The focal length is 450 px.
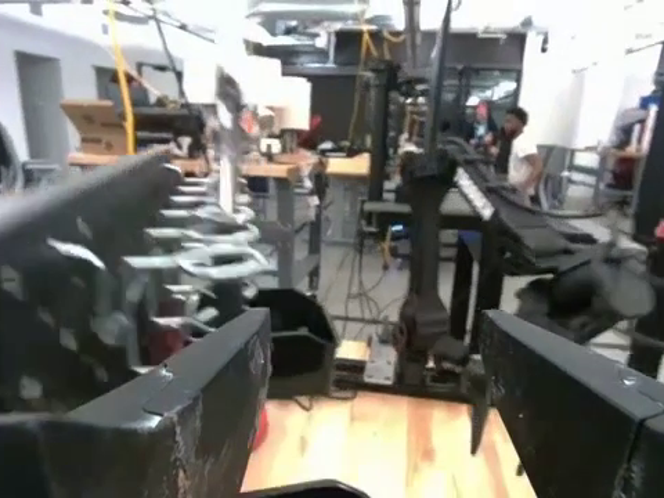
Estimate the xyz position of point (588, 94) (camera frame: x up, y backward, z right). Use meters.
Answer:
(1.844, -5.280, 3.068)

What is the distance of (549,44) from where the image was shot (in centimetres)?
522.2

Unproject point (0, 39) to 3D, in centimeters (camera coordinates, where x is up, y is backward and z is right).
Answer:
(223.4, -481.3, -353.1)

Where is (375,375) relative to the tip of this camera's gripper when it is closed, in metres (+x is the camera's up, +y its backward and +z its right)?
(-0.217, -0.727, 0.070)

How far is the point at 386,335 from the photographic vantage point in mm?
959

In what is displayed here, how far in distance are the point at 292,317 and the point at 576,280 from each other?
0.941 feet

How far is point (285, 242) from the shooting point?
8.060 ft

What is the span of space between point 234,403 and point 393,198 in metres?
1.364

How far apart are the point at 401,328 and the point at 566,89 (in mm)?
5633

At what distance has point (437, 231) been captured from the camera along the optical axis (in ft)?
2.405

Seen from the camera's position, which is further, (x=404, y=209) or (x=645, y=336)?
(x=404, y=209)

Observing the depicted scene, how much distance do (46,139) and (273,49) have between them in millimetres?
2848

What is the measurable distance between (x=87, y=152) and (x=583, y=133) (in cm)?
532.6

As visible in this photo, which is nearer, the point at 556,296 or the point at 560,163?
the point at 556,296

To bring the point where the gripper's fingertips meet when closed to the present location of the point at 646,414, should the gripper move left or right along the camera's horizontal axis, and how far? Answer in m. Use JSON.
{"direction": "right", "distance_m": 0.030}

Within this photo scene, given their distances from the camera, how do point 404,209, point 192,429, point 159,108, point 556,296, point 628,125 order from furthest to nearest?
point 628,125, point 159,108, point 404,209, point 556,296, point 192,429

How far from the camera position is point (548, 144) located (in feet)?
17.884

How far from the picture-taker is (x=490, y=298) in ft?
4.495

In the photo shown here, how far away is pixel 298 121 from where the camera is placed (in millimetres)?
2460

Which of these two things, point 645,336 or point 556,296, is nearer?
point 556,296

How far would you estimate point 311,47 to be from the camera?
5475mm

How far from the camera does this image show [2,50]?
4.843 metres

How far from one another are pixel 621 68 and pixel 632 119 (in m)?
0.610

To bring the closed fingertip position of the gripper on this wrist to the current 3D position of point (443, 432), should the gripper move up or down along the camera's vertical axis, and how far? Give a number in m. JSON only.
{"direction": "down", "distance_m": 0.272}

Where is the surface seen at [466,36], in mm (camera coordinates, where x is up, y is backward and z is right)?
(2563, -5379, 1629)

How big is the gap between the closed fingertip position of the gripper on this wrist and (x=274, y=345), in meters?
0.220

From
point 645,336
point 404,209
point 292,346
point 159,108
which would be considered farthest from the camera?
point 159,108
